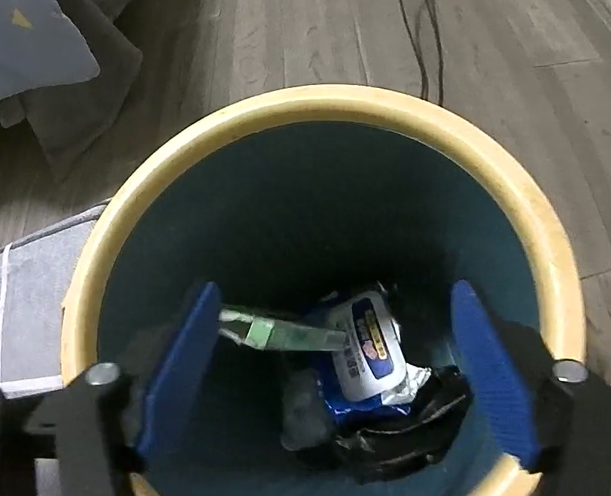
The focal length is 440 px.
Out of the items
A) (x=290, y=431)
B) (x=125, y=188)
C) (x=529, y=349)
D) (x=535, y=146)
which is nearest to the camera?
(x=529, y=349)

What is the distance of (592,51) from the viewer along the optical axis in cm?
49.5

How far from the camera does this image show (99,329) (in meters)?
0.228

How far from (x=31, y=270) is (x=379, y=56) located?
0.526 metres

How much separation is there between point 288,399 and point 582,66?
22.39 inches

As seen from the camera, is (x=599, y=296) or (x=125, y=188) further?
(x=599, y=296)

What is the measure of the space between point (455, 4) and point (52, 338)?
2.277 ft

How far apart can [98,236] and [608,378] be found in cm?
46.1

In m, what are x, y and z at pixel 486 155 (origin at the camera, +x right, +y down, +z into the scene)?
(0.087, -0.043, 0.195)

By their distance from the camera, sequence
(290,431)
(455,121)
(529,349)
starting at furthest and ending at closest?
(290,431)
(455,121)
(529,349)

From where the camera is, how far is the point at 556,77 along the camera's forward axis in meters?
0.497

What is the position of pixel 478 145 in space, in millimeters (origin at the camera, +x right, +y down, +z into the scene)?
(84, -48, 198)

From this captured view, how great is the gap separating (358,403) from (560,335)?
0.745 feet

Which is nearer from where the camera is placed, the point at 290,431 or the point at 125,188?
the point at 125,188

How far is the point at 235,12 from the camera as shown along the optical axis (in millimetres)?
716

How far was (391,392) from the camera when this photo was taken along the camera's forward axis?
0.348 meters

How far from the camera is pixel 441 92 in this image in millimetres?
535

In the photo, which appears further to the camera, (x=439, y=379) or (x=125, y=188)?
(x=439, y=379)

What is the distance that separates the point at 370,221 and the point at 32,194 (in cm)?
63.6

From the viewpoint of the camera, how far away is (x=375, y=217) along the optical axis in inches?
12.55

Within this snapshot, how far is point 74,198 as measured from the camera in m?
0.633

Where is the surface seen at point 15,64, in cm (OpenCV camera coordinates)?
(-38.8, -22.0, 44.9)

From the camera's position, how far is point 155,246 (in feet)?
0.876
